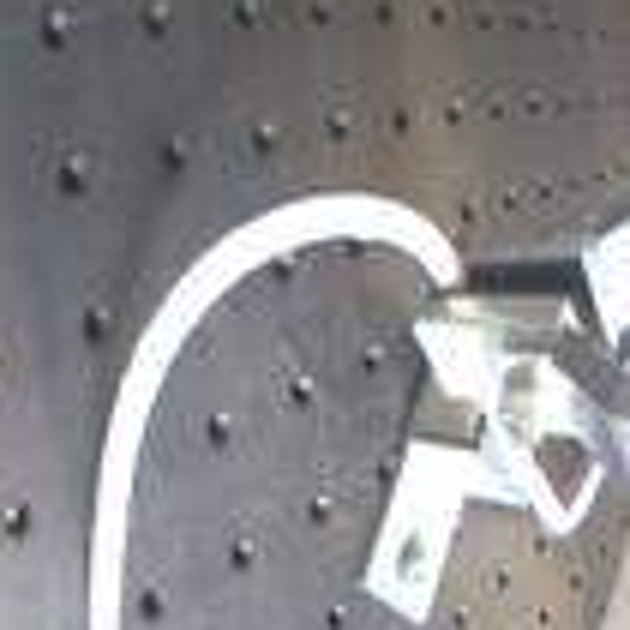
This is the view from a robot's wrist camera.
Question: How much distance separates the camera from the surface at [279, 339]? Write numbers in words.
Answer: sixteen centimetres

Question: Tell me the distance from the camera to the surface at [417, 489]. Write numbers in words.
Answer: nineteen centimetres

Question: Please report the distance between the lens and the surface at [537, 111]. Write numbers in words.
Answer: twenty-four centimetres

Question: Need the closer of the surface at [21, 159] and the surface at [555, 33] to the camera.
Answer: the surface at [21, 159]

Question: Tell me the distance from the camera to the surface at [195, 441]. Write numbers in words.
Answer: fifteen centimetres

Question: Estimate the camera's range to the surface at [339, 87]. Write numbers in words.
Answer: eighteen centimetres

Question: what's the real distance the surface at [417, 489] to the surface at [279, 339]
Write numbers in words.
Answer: six centimetres

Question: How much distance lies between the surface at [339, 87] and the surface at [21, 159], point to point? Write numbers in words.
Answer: nine centimetres

